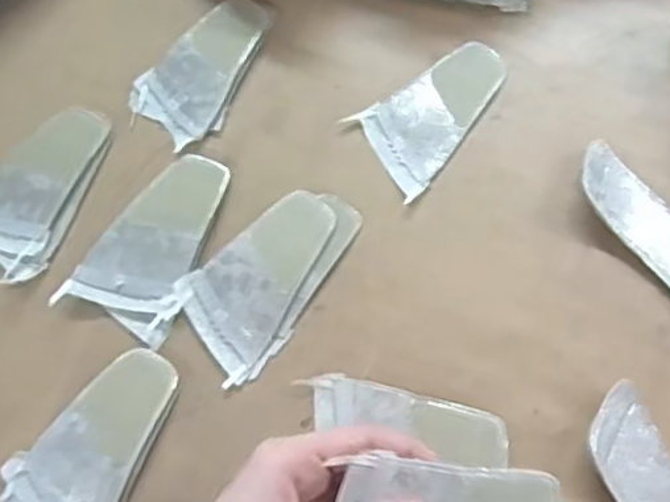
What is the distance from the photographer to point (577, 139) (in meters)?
0.42

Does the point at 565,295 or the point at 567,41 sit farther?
the point at 567,41

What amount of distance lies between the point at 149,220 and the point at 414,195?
0.475 feet

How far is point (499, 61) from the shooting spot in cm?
43.8

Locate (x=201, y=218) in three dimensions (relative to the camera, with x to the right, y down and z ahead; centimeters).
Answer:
(-6.9, -1.9, 44.4)

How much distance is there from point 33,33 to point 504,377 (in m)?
0.35

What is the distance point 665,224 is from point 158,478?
287 millimetres

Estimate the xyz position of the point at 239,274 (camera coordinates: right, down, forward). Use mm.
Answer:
(-46, 11, 424)

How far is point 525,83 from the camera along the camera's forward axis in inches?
16.98

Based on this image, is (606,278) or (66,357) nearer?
(606,278)

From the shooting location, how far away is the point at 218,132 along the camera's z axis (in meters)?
0.46

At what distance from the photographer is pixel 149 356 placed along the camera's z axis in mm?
427

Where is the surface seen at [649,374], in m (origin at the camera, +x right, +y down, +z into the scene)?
(0.161, 0.064, 0.377)

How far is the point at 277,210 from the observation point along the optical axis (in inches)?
17.01

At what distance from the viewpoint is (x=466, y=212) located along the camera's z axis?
0.42 meters

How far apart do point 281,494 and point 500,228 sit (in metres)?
0.18

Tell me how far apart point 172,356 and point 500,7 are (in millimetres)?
268

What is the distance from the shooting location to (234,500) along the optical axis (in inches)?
12.87

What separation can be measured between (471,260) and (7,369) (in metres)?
0.25

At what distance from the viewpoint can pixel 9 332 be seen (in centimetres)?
45.7
